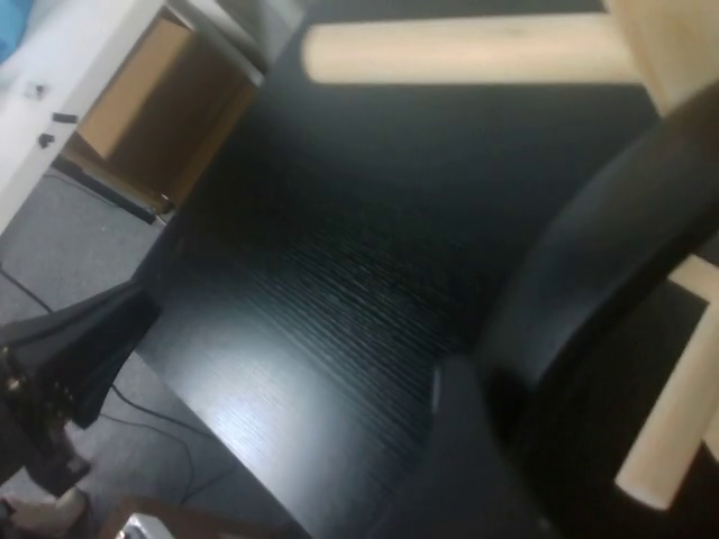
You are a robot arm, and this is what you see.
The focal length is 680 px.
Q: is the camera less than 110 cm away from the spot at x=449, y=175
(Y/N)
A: Y
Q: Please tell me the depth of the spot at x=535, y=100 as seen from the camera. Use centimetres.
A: 54.3 cm
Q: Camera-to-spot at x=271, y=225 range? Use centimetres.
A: 66.5 cm
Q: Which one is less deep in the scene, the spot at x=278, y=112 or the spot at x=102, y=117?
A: the spot at x=278, y=112
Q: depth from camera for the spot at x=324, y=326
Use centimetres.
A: 56.5 cm
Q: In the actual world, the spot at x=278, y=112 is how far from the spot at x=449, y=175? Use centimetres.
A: 26.8 cm
